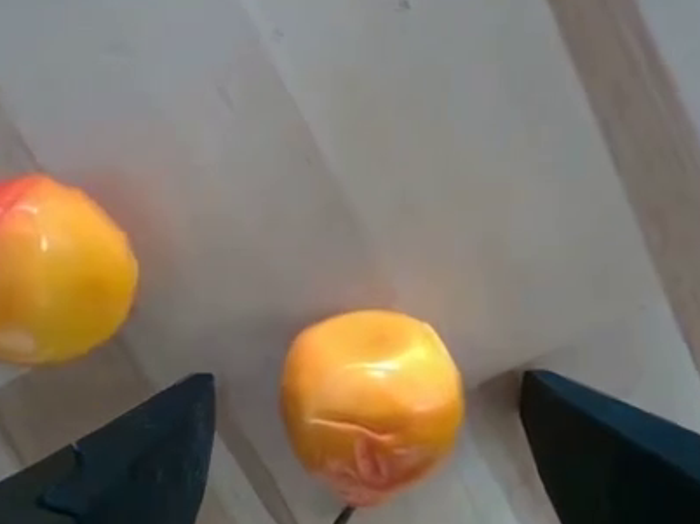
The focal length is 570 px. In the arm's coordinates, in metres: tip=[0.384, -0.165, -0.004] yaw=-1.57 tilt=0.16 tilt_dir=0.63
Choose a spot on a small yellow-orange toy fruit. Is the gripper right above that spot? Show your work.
Small yellow-orange toy fruit: at (371, 387)
Going straight down, the gripper lands at: (380, 391)
Error right in the picture: about -0.001 m
Error up in the picture: about 0.009 m
Picture right, in the arm's axes = (cos(yaw), sin(yaw)) = (cos(-1.57), sin(-1.57)) = (0.001, -1.000)
Picture up, in the arm's axes = (-sin(yaw), cos(yaw)) = (1.000, 0.001)
Move = error right * picture right + error up * picture up = -0.001 * (0.001, -1.000) + 0.009 * (1.000, 0.001) = (0.009, 0.001) m
New position = tip + move = (0.384, -0.165) + (0.009, 0.001) = (0.393, -0.164) m
Length of the move = sqrt(0.009^2 + 0.001^2) = 0.009 m
Lined up (within 0.02 m)? 0.009 < 0.02, so yes
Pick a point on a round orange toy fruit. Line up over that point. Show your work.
Round orange toy fruit: at (30, 256)
Going straight down, the gripper lands at: (380, 391)
Error right in the picture: about -0.052 m
Error up in the picture: about 0.029 m
Picture right, in the arm's axes = (cos(yaw), sin(yaw)) = (cos(-1.57), sin(-1.57)) = (0.001, -1.000)
Picture up, in the arm's axes = (-sin(yaw), cos(yaw)) = (1.000, 0.001)
Move = error right * picture right + error up * picture up = -0.052 * (0.001, -1.000) + 0.029 * (1.000, 0.001) = (0.029, 0.052) m
New position = tip + move = (0.384, -0.165) + (0.029, 0.052) = (0.413, -0.113) m
Length of the move = sqrt(0.029^2 + 0.052^2) = 0.060 m
Already lined up (within 0.02 m)? 0.060 >= 0.02, so no
